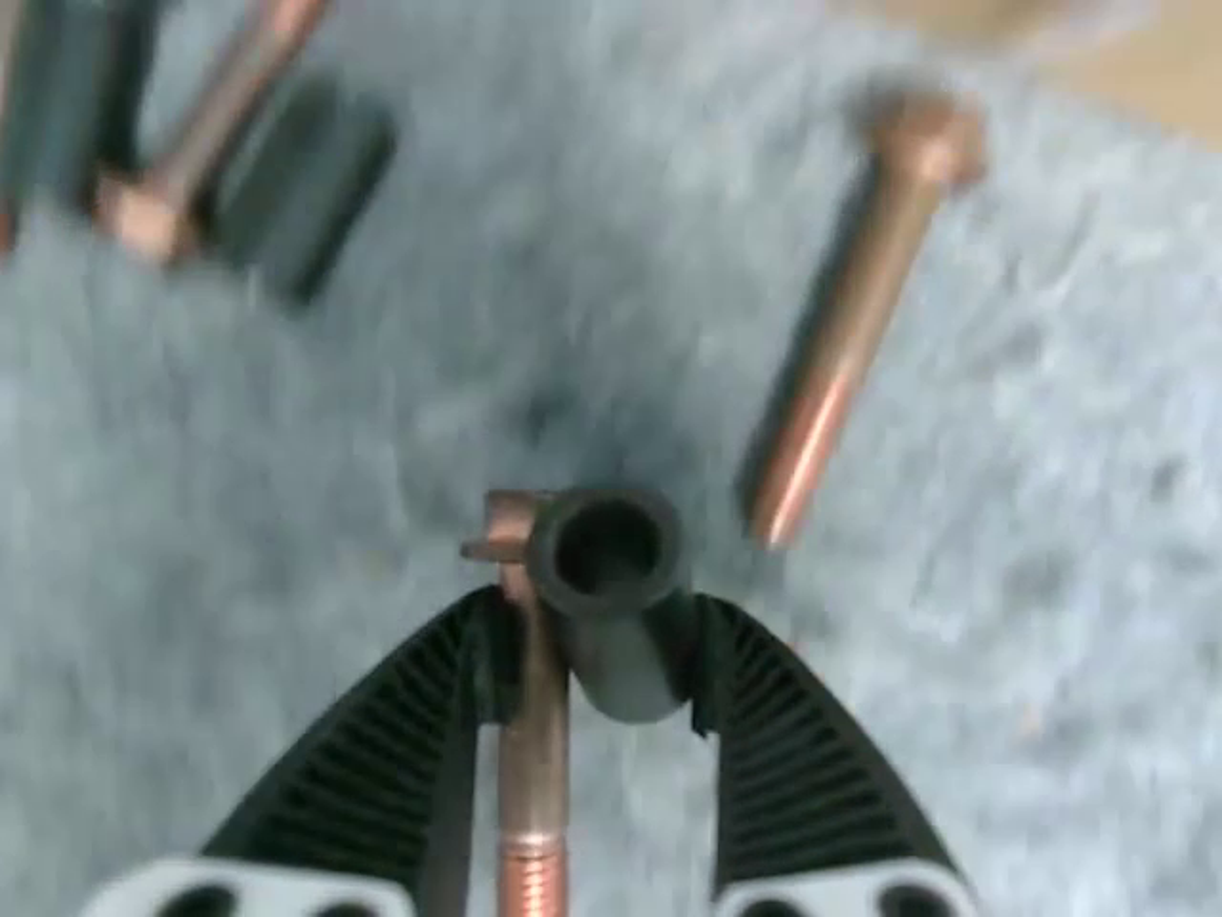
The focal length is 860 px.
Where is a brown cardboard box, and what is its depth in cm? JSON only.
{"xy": [1156, 71], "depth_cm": 13.7}
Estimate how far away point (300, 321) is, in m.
0.14
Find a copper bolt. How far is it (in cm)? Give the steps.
Pixel: (927, 138)
Edge pixels: (771, 451), (954, 100)
Apparent span = √((954 − 771)² + (451 − 100)²) = 396 px
Physical span ≈ 6.0 cm
Depth = focal length × physical span ÷ apparent span = 860 × 6.0 ÷ 396 = 13.0 cm
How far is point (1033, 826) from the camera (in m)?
0.14
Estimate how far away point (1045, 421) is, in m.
0.14
